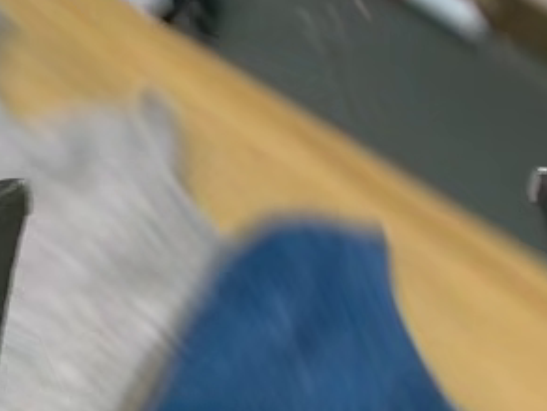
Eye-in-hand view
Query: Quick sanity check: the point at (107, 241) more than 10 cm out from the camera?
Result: yes
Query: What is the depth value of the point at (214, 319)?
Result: about 21.2 cm
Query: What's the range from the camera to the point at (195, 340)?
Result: about 21.0 cm
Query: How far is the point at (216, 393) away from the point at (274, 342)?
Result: about 2.1 cm
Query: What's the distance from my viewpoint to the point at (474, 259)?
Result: about 22.8 cm
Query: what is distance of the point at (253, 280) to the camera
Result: about 21.7 cm
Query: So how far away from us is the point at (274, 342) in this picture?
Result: about 21.0 cm
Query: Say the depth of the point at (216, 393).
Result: about 20.4 cm
